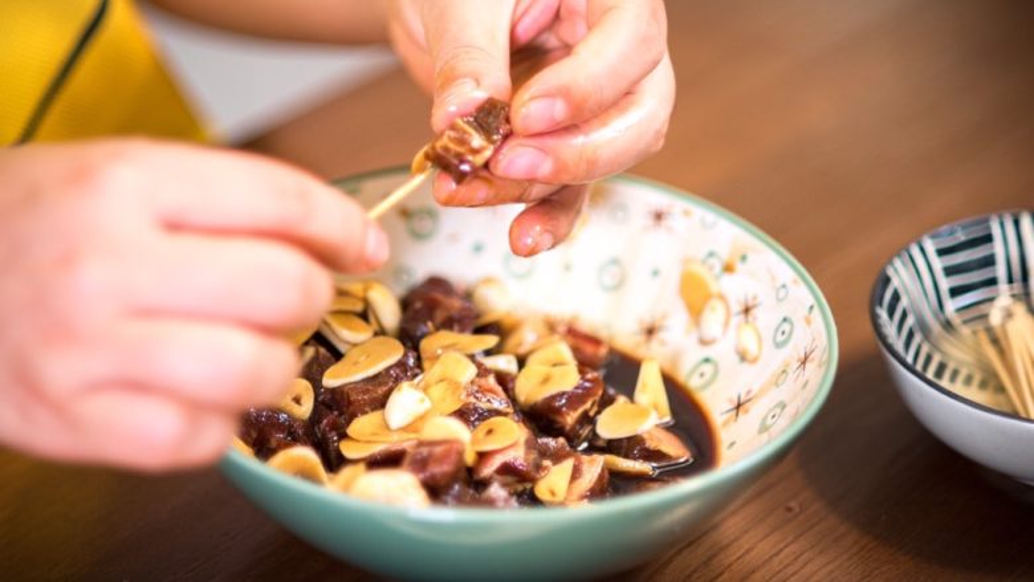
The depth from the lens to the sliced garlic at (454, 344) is 0.507 meters.
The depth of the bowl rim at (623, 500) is 0.396 meters.
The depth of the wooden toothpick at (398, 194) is 0.459 meters.
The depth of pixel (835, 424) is 0.510 meters.
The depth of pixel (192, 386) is 0.363 meters.
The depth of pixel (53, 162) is 0.373 meters.
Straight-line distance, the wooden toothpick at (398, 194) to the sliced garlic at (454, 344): 0.066 meters.
